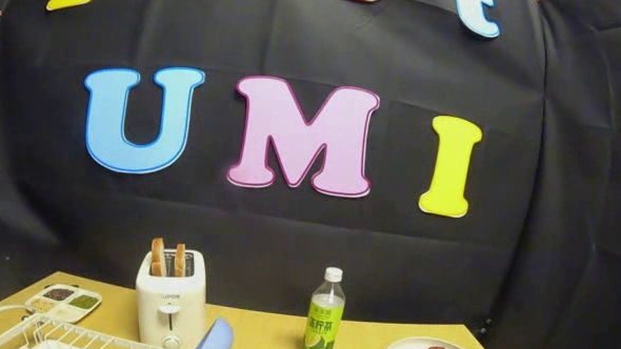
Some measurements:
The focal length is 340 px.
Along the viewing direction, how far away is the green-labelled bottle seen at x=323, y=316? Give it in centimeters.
Looks like 52.8 cm.
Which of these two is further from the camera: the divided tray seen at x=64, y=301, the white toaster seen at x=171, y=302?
The divided tray lies farther out.
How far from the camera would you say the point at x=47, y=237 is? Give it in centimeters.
Around 72.9 cm.
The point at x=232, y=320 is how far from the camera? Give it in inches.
The depth is 25.7 in.
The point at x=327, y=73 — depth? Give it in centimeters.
I'd say 81.8 cm.
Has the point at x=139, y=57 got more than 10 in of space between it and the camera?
yes
